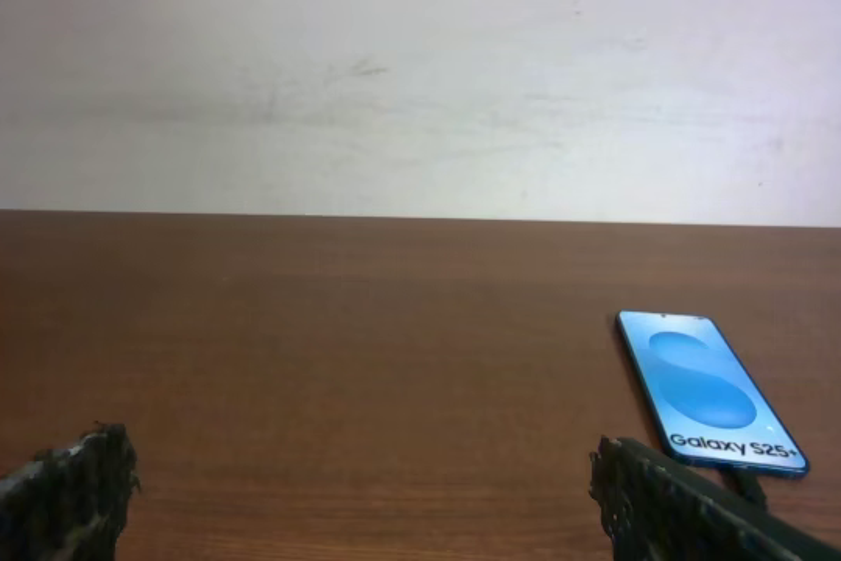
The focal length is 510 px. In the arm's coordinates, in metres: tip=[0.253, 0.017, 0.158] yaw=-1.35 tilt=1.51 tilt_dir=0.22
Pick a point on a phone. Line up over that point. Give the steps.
Phone: at (720, 427)
Spot straight below the gripper: below the picture
Error right in the picture ≈ 0.217 m
Error up in the picture ≈ 0.164 m
Picture right, in the arm's axes = (cos(yaw), sin(yaw)) = (cos(-1.35), sin(-1.35)) = (0.219, -0.976)
Picture up, in the arm's axes = (-sin(yaw), cos(yaw)) = (0.976, 0.219)
Move = error right · picture right + error up · picture up = 0.217 · (0.219, -0.976) + 0.164 · (0.976, 0.219) = (0.208, -0.176) m
Goal = tip + move = (0.253, 0.017) + (0.208, -0.176) = (0.461, -0.159) m
Distance to move = √(0.208² + (-0.176)²) = 0.272 m
Lined up already (within 0.02 m)? 0.272 ≥ 0.02, so no
